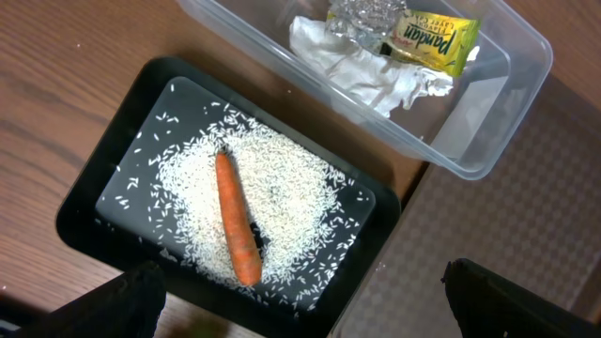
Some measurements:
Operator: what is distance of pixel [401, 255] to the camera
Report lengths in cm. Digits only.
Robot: 34.8
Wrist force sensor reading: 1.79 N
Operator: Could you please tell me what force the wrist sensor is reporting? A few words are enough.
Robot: 1.79 N
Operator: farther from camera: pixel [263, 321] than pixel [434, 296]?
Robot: no
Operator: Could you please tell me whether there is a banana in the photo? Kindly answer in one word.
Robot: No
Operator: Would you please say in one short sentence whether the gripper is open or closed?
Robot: The gripper is open.
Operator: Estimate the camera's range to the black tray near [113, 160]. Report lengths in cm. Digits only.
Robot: 28.6
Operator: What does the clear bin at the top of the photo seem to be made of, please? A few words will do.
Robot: Clear, see-through plastic
